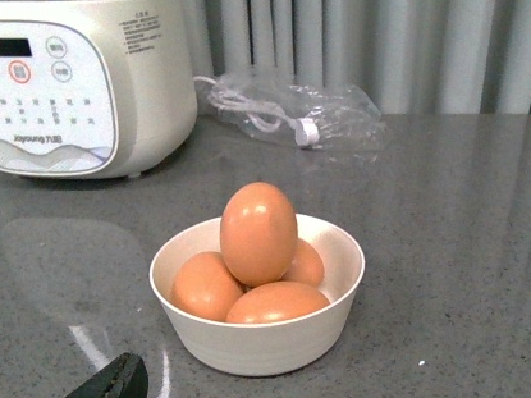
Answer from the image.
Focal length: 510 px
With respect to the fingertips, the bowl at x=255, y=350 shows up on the left side of the frame.
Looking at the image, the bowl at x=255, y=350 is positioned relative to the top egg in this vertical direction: down.
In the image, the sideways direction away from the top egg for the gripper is right.
